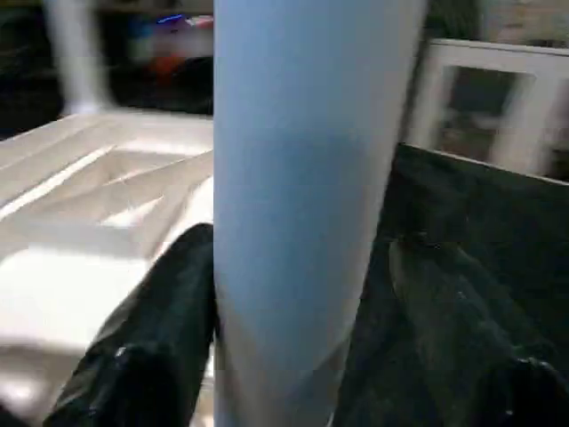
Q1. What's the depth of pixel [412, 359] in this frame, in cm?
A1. 21.2

